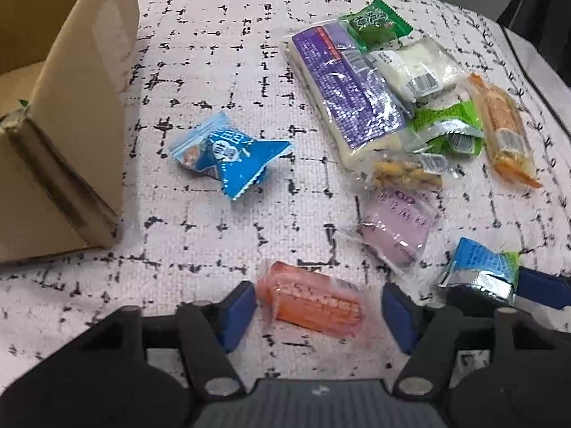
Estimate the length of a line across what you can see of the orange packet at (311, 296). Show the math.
Physical size ≈ 2.6 cm
Edges: (302, 327), (318, 273)
Size in the image = √((318 - 302)² + (327 - 273)²) = 56 px
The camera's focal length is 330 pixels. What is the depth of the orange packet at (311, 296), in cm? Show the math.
Depth = focal length × physical size / size in the image = 330 × 2.6 / 56 = 15.3 cm
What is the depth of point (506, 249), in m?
0.194
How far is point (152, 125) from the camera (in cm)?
18.6
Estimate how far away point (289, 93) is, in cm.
21.8
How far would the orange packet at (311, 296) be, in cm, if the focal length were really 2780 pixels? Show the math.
Depth = focal length × physical size / size in the image = 2780 × 2.6 / 56 = 129.1 cm
